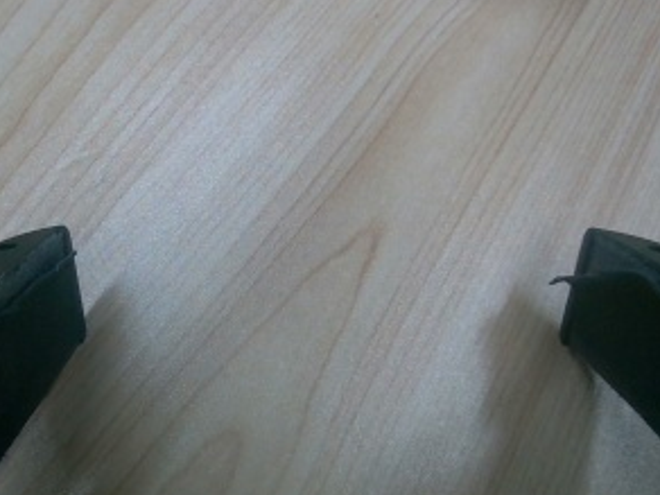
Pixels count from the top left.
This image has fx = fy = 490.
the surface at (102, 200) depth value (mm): 101
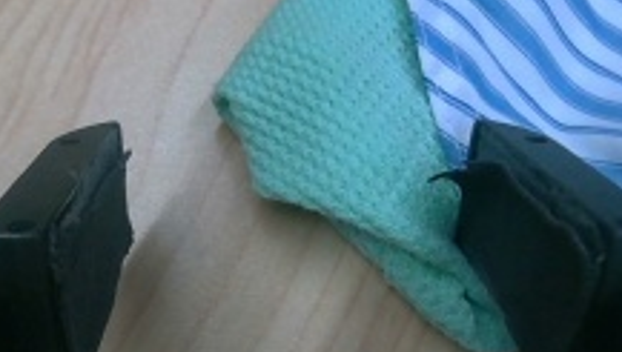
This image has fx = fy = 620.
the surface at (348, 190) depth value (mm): 100
